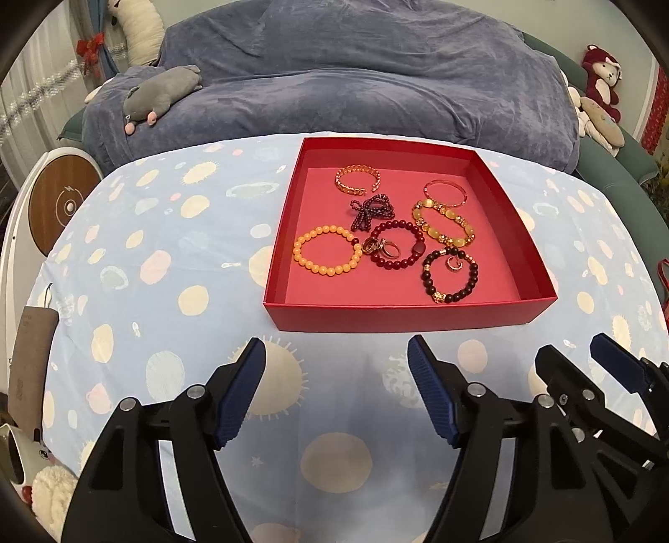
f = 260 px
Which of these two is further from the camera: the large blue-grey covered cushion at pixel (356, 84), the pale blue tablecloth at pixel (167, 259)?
large blue-grey covered cushion
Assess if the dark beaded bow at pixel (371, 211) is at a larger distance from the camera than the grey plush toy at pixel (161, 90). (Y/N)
N
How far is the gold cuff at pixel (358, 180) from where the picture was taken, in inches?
12.6
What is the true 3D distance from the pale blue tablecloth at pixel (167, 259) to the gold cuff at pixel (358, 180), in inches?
10.1
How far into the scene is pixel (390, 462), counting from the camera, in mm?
145
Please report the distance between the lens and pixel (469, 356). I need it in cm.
18.9
